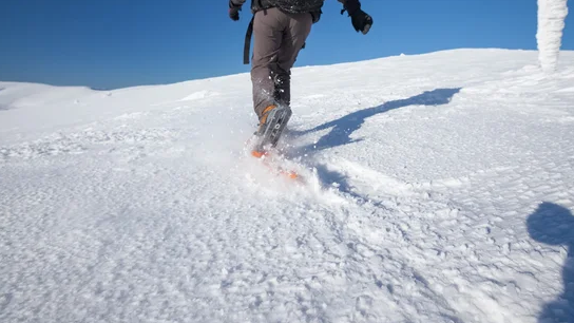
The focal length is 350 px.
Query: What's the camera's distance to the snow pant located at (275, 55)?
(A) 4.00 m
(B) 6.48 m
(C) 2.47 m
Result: C
